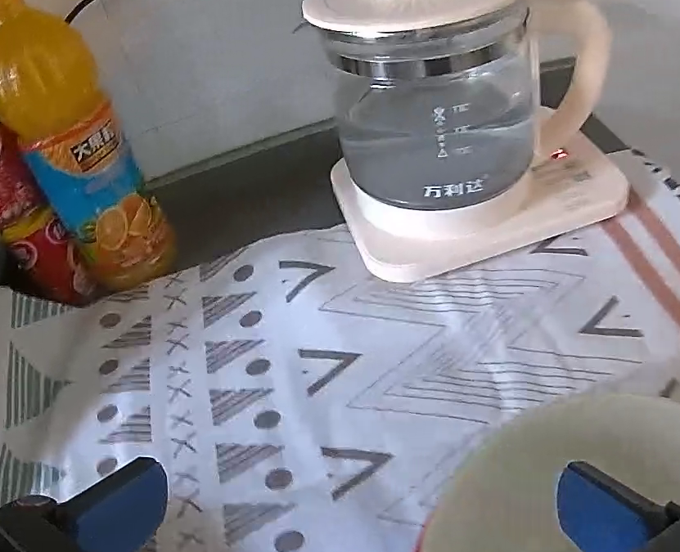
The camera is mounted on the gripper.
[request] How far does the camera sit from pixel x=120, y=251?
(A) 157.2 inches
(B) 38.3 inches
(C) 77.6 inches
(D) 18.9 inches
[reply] (D)
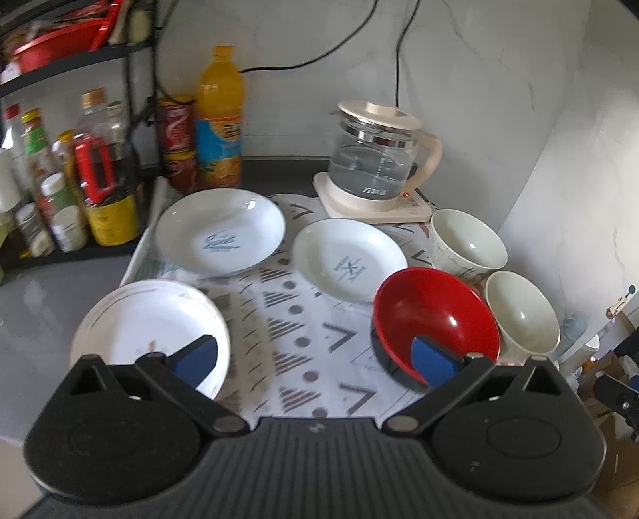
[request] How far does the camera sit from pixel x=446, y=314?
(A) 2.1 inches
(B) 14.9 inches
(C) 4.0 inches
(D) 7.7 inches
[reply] (B)
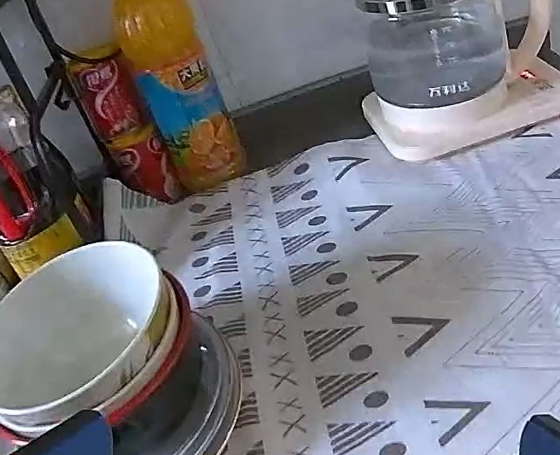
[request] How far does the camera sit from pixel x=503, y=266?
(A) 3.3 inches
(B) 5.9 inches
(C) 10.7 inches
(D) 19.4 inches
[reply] (D)
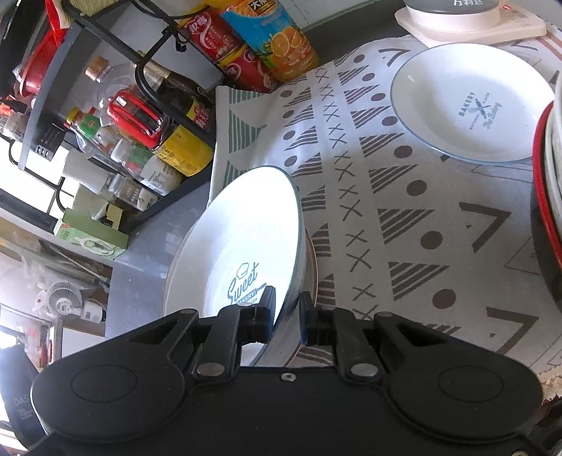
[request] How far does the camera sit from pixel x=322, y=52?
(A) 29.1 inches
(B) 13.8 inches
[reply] (B)
